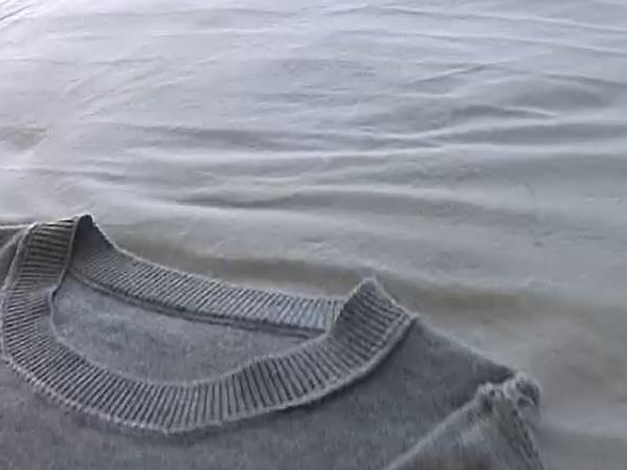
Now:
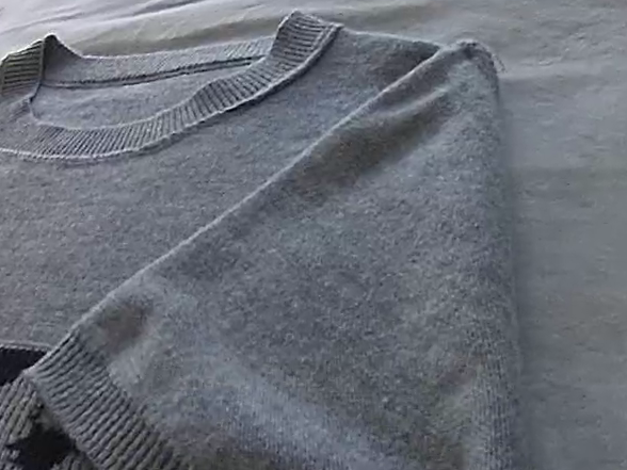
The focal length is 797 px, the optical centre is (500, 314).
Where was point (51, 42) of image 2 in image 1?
[85, 222]
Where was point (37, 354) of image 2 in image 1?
out of view
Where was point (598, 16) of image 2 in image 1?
out of view
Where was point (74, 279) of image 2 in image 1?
out of view
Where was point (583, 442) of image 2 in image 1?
out of view
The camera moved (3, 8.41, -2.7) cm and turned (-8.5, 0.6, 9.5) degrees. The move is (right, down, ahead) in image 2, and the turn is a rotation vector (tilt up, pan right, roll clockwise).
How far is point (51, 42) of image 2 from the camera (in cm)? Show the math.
Same point in image 1: (85, 222)
Lens distortion: too large to triangulate
Estimated depth: about 35.0 cm
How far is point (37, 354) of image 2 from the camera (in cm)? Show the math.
Same point in image 1: out of view, so can't triangulate
Estimated depth: about 20.9 cm
